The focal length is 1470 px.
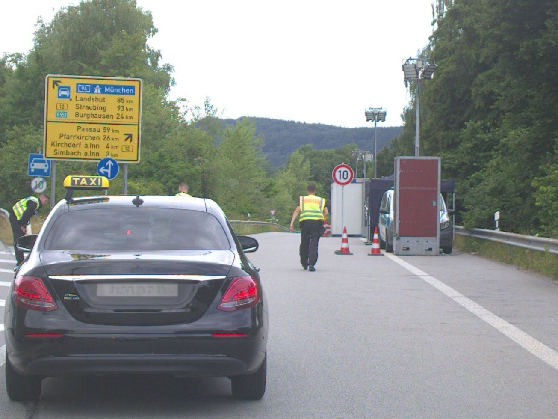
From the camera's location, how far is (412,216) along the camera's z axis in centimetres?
4017

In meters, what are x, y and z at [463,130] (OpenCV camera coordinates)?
(7.45, -3.16, 59.26)

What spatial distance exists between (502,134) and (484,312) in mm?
36914

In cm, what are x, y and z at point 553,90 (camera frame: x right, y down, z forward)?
(782, -338, 4186)

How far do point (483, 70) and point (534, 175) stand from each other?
1520 centimetres

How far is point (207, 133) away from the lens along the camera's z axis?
203ft

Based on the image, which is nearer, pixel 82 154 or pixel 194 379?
pixel 194 379

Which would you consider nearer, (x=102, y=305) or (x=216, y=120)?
(x=102, y=305)

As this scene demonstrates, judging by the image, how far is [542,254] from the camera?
33.0 meters

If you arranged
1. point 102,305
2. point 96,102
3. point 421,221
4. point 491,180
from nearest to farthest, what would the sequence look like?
point 102,305 < point 421,221 < point 96,102 < point 491,180

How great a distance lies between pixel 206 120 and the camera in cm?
6296

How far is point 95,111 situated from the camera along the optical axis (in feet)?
165

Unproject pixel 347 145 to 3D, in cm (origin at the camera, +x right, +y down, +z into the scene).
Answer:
(191, -175, 4070)

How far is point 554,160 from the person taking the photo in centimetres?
4057

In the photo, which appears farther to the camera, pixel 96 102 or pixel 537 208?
pixel 96 102

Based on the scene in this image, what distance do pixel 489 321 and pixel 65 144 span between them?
34.1 metres

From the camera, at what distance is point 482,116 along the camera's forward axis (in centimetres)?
5902

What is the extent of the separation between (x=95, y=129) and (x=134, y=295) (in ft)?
136

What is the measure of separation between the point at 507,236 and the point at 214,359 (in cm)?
3109

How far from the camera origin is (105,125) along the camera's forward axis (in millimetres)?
50451

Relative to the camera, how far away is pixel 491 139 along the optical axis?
5637cm

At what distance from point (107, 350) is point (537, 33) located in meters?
34.2

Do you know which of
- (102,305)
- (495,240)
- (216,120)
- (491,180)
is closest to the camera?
(102,305)
